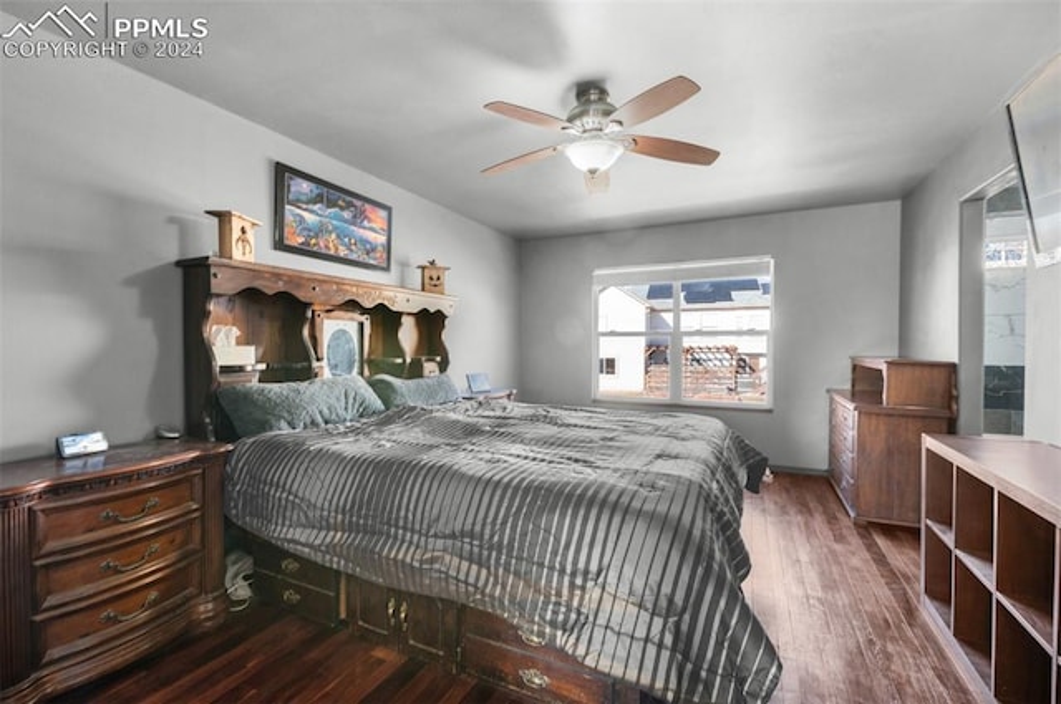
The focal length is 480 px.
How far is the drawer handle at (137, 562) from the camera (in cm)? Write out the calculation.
Endpoints: (100, 568), (160, 548)
Actual size ≈ 24.7 cm
Apparent size = sqrt((160 - 100)^2 + (568 - 548)^2) = 63 px
Depth = focal length * actual size / apparent size = 480 * 24.7 / 63 = 188.2 cm
